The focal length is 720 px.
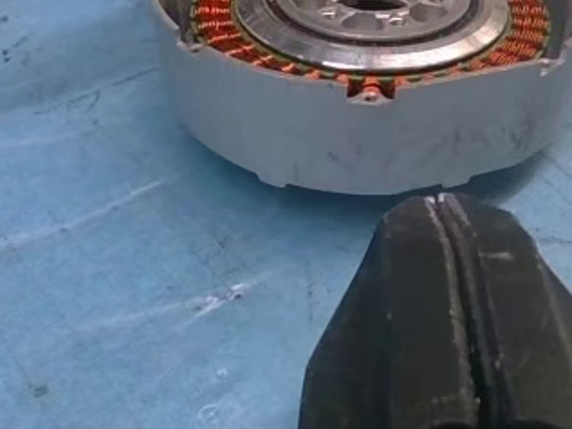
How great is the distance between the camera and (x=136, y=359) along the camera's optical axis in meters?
0.12

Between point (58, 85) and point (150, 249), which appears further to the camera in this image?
point (58, 85)

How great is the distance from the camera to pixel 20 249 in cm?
14.0

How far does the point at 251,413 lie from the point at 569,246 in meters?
0.07

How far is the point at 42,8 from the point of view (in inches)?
8.14

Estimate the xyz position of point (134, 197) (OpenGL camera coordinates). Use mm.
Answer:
(-31, 4, -149)

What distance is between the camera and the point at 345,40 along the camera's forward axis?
0.14m

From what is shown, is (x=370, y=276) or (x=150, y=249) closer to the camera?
(x=370, y=276)

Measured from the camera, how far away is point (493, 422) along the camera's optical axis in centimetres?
6.0

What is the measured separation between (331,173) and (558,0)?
72 mm

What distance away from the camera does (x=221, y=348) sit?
0.12 metres

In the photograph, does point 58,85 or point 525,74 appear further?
point 58,85

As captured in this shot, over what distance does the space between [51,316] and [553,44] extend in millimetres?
120

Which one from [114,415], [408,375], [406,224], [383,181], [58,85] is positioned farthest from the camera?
[58,85]

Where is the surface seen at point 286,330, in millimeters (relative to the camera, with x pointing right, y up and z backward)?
(0, -20, -124)

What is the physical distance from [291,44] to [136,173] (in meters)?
0.04

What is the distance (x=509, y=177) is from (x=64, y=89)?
108mm

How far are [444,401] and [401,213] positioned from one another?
3.3cm

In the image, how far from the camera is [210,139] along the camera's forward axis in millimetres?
145

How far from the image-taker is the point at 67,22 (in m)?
0.20

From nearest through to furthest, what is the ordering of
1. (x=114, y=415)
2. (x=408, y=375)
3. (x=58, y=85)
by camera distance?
1. (x=408, y=375)
2. (x=114, y=415)
3. (x=58, y=85)

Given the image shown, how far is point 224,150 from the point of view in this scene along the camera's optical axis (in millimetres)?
144

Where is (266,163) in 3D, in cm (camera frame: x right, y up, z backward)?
(-0.4, 1.0, -14.0)
